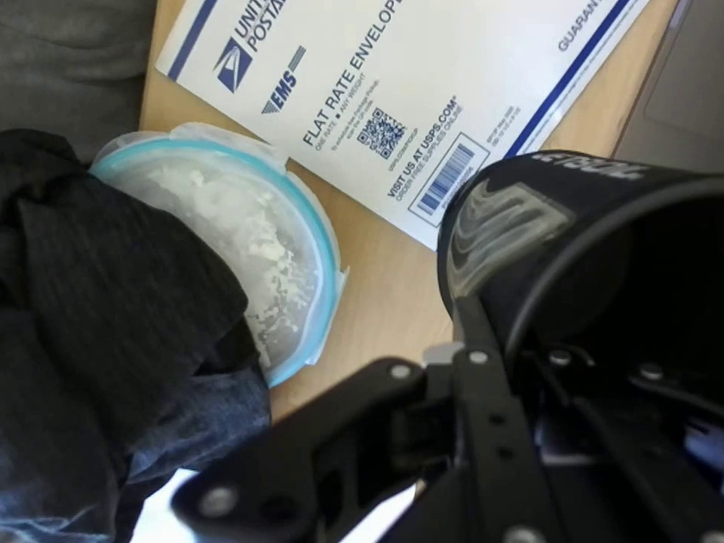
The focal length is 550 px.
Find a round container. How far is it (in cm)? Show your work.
Position in the image: (207, 174)
Endpoints: (162, 133), (327, 331)
Size in pixels = √((327 − 162)² + (331 − 133)²) = 258 px
Physical size ≈ 14.3 cm
Distance from the camera = focal length × physical size ÷ size in pixels = 550 × 14.3 ÷ 258 = 30.5 cm
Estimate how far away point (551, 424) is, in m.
0.120
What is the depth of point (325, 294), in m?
0.324
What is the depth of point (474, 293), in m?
0.171
